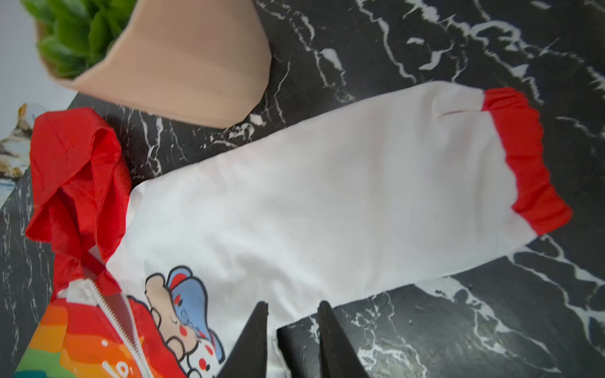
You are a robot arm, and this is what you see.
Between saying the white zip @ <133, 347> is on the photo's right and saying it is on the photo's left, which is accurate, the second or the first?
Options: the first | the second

the second

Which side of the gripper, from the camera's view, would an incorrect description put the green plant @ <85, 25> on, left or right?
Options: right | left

right

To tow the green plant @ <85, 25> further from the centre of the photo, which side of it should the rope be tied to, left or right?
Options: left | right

left

